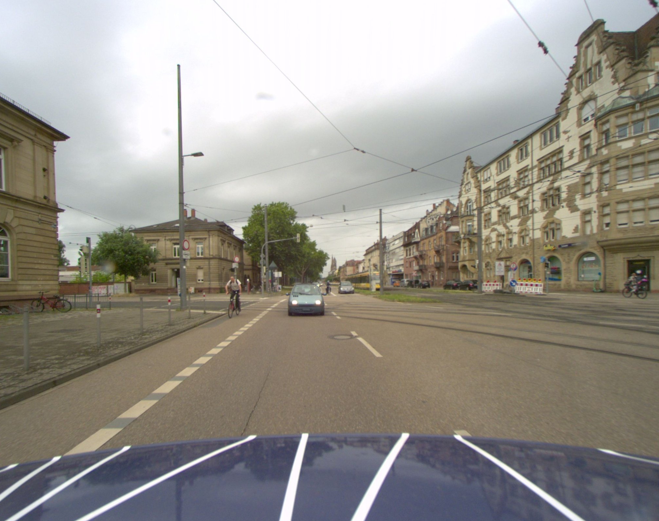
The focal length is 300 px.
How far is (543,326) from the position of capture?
10249 millimetres

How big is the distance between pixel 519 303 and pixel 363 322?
13.1 m

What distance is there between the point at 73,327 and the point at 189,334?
487 cm

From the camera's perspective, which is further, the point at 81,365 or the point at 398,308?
the point at 398,308

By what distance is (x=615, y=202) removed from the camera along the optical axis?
27.2 m

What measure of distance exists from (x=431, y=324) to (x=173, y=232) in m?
42.9

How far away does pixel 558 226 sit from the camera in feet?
113

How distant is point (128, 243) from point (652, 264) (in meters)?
51.9

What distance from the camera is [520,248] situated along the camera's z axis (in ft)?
131

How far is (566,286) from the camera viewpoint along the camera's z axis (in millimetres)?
32783

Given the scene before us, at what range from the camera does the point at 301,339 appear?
329 inches

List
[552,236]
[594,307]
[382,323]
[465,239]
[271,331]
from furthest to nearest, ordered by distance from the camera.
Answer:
[465,239] > [552,236] > [594,307] > [382,323] > [271,331]

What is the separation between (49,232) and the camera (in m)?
15.8

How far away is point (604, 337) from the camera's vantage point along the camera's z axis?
8407mm

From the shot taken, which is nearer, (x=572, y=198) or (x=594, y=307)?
(x=594, y=307)

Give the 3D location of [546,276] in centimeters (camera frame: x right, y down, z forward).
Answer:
(2429, 197, 3573)

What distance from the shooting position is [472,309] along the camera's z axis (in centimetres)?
1606

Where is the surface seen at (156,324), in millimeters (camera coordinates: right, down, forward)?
(-6864, 2510, 11004)

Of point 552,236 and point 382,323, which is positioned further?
point 552,236

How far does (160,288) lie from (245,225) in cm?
2185

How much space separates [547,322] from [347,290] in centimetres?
2651

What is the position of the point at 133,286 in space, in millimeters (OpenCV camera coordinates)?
(-29981, 3975, 42653)

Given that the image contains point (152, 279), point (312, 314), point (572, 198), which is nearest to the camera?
point (312, 314)
